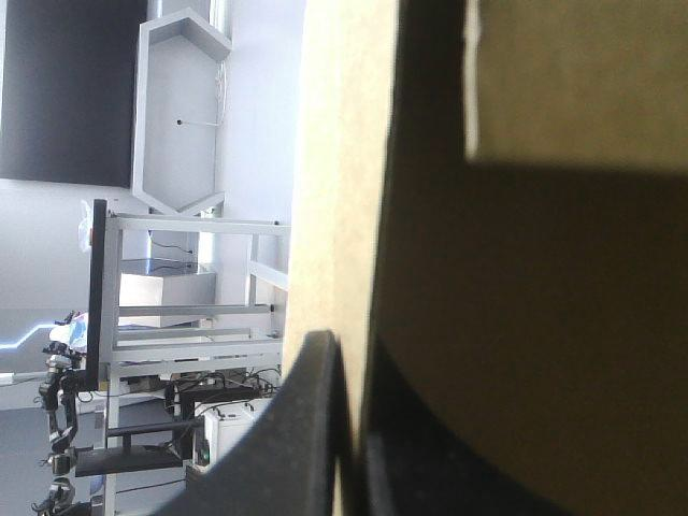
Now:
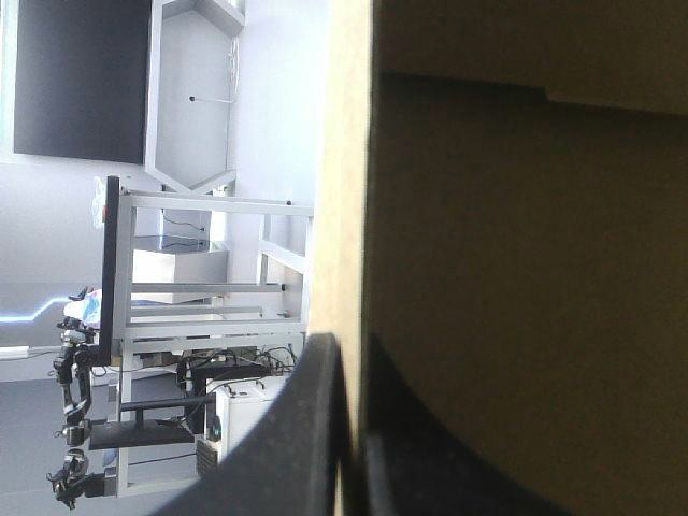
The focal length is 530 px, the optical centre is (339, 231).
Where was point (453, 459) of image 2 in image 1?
on the gripper
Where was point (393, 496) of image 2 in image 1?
on the gripper
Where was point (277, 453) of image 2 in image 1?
on the gripper
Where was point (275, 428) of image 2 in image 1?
on the gripper
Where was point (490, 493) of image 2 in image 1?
on the gripper
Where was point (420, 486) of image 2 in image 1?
on the gripper
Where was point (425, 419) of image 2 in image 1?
on the gripper
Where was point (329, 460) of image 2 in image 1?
on the gripper
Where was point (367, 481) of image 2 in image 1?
on the gripper
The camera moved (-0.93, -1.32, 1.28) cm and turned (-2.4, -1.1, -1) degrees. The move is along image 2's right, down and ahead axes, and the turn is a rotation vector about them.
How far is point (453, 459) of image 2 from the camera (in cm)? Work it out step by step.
Match in image 1: it moves with the camera, so can't triangulate
Depth by eye ≈ 7.1 cm
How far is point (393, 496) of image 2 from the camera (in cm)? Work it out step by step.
Match in image 1: it moves with the camera, so can't triangulate
Depth by eye ≈ 6.2 cm
